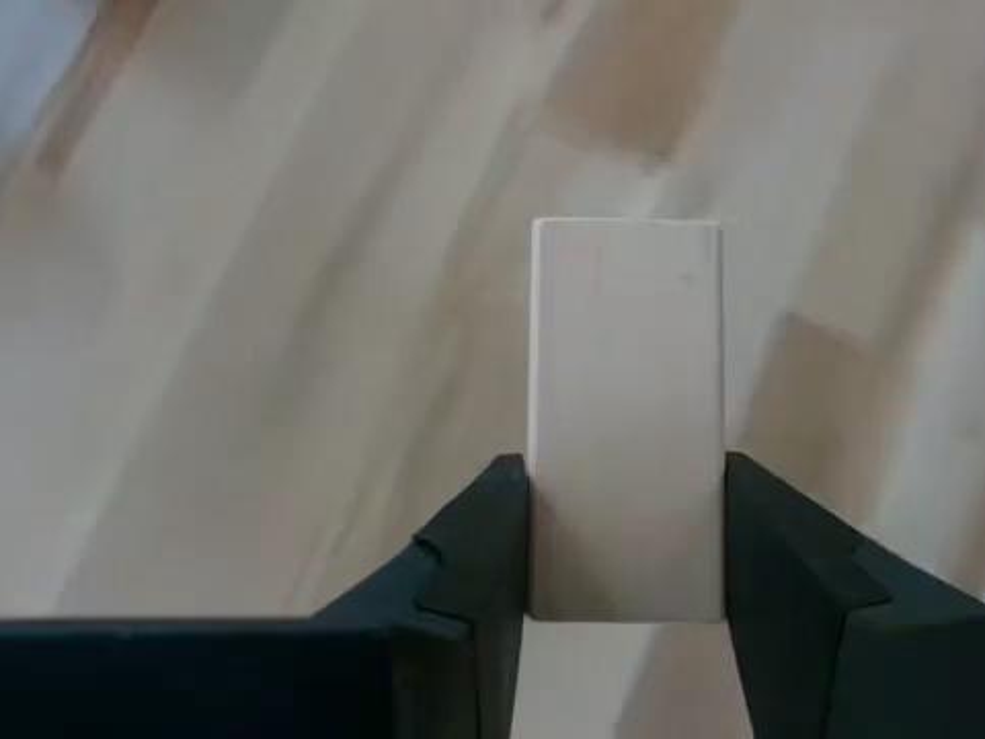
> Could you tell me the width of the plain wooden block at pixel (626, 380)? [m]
Best guess: 0.028 m.
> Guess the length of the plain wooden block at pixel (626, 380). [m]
It's about 0.058 m long.
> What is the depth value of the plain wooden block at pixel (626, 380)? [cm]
Estimated at 9.7 cm.
